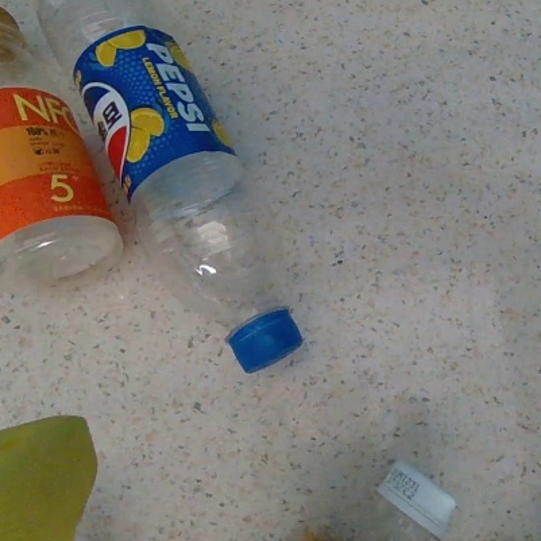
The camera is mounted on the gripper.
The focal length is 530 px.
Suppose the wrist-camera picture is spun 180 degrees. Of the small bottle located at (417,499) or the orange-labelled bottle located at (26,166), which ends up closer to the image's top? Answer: The small bottle.
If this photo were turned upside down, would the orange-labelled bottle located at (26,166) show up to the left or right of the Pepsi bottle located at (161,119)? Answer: Right.
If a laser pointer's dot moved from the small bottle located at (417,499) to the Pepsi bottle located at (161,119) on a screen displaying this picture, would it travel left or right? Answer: Left.
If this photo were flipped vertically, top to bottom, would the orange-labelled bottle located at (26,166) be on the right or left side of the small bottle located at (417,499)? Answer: Left.
